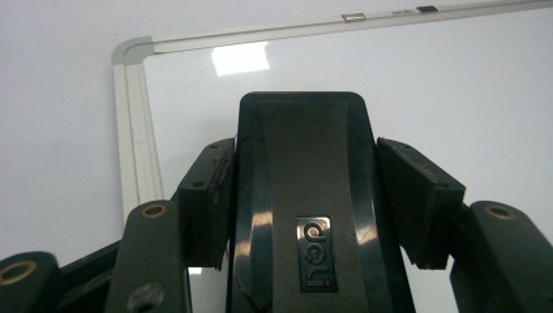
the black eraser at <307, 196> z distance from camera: 3.2 inches
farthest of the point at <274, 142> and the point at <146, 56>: the point at <146, 56>
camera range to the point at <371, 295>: 2.7 inches
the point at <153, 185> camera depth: 5.2 inches
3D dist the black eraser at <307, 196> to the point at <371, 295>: 1.2 inches
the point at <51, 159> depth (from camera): 5.6 inches
